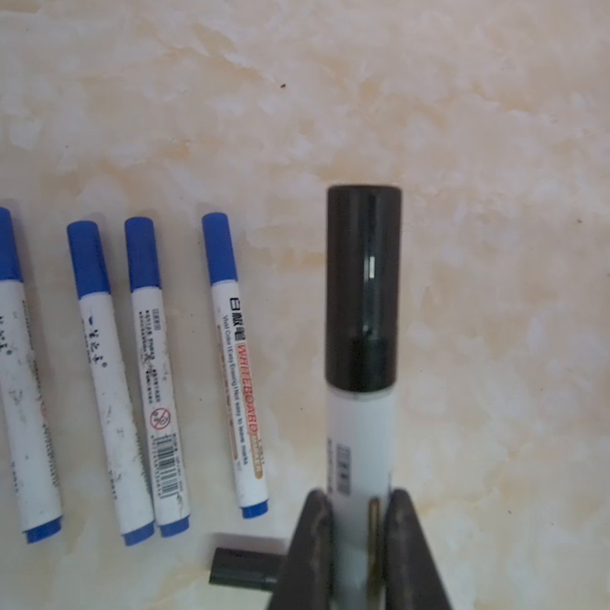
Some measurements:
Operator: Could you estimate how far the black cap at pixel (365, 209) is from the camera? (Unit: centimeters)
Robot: 7.3cm, roughly.
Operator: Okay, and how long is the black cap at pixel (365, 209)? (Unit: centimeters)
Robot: Estimated 3.4cm.
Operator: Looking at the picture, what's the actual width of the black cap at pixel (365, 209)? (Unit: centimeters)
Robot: Probably around 1.2cm.
